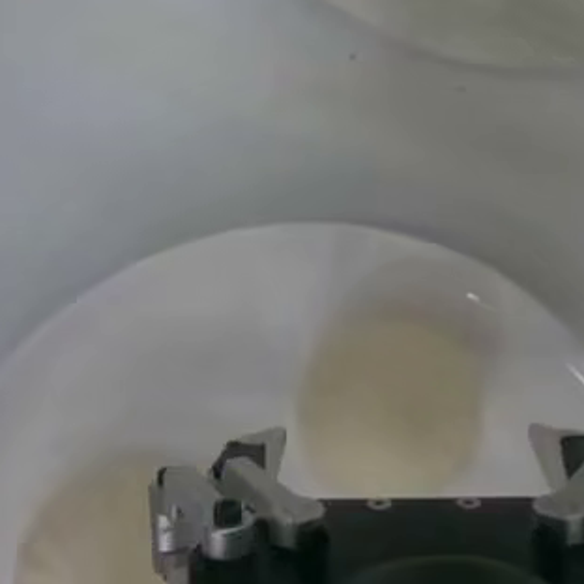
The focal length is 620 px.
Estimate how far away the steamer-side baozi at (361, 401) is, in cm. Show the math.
Physical size ≈ 8.2 cm
Edge pixels: (298, 397), (479, 411)
Size in pixels = √((479 − 298)² + (411 − 397)²) = 182 px
Distance from the camera = focal length × physical size ÷ size in pixels = 620 × 8.2 ÷ 182 = 27.9 cm
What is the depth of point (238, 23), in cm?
26.1
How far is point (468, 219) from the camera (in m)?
0.284
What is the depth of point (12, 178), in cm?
24.5
